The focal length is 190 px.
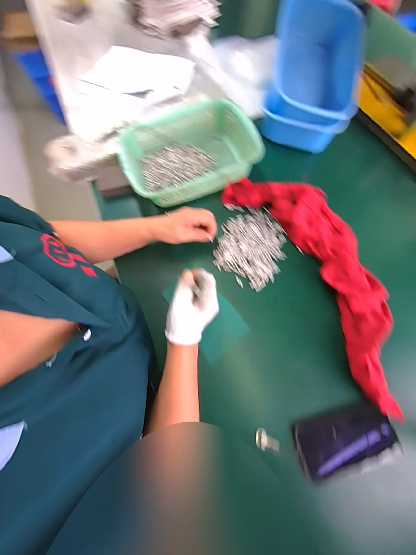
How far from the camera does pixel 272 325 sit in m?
0.36

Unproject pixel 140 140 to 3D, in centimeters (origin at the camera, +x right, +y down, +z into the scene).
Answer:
(-16.5, -33.8, 47.0)

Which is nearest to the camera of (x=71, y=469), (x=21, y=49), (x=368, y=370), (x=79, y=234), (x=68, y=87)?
(x=71, y=469)

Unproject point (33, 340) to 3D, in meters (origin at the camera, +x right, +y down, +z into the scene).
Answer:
(-0.154, 0.056, 0.170)

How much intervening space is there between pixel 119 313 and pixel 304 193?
42.5 centimetres

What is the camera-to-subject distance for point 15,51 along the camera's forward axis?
1159 mm

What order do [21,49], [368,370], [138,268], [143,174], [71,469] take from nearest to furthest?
[71,469] < [368,370] < [138,268] < [143,174] < [21,49]

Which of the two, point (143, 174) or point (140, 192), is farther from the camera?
point (143, 174)

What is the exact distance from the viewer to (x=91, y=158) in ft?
1.51

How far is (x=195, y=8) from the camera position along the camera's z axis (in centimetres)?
69.0

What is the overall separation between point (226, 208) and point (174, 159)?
0.595 feet

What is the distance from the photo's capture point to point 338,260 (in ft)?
1.22

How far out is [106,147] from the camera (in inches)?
18.43

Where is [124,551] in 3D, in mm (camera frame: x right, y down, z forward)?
(-167, 557, 381)

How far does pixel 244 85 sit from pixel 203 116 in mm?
260

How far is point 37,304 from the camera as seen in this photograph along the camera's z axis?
0.18m

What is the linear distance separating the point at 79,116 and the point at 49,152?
333 millimetres

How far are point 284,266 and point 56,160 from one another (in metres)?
0.59

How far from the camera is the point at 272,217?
0.44 metres

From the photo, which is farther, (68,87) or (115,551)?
(68,87)

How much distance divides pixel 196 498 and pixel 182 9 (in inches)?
60.42

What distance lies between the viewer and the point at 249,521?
40.2 cm

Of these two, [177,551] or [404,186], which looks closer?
[177,551]
